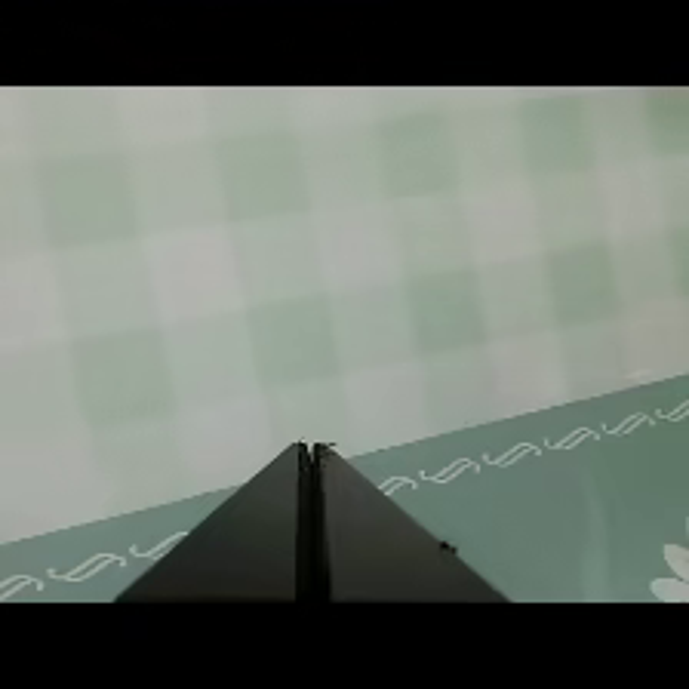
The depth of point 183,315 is 13.0 in.
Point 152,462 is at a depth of 12.8 in.
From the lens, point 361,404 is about 13.8 in away.
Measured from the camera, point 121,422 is 12.7 in away.
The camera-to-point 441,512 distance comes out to 14.2 in.
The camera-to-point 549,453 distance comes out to 14.9 in.
